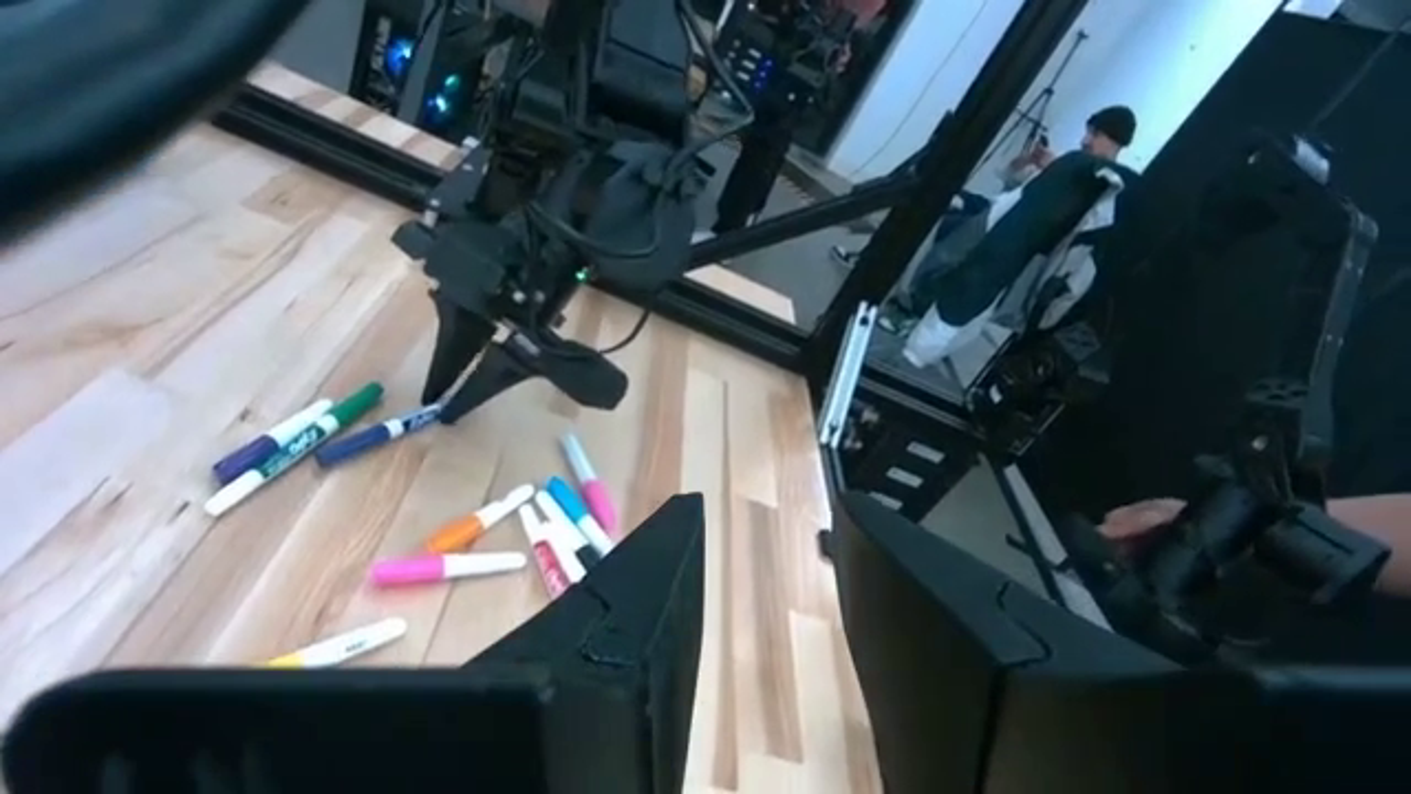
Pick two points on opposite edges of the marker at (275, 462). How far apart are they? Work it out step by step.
Physical size ≈ 13.1 cm
Edge pixels: (207, 512), (381, 387)
Size in the image = √((381 − 207)² + (512 − 387)²) = 214 px
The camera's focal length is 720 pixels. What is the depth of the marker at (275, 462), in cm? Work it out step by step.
Distance from the camera = focal length × physical size ÷ size in the image = 720 × 13.1 ÷ 214 = 44.1 cm
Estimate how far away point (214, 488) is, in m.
0.38
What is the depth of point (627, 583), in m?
0.07
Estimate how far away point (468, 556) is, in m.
0.41
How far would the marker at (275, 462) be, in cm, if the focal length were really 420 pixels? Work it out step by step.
Distance from the camera = focal length × physical size ÷ size in the image = 420 × 13.1 ÷ 214 = 25.7 cm
